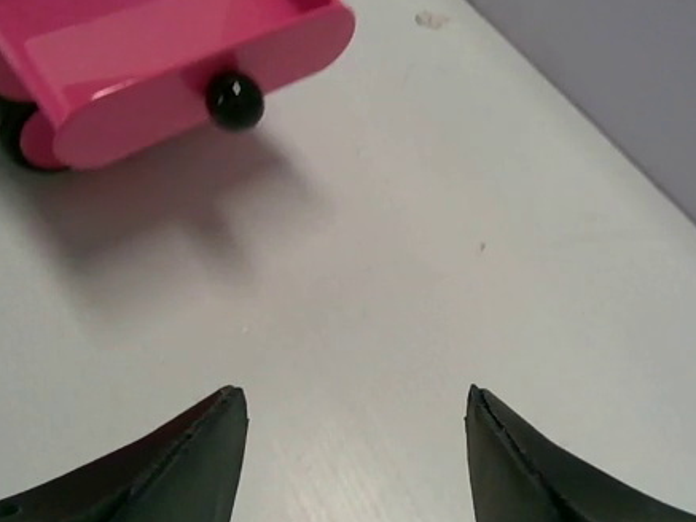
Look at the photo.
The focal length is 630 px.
<question>Judging by the image, how wide do you think the round black knob near x=233, y=94 is?</question>
<answer>2.8 cm</answer>
<question>How far does the camera sit from the round black knob near x=233, y=94?</question>
<answer>31.7 cm</answer>
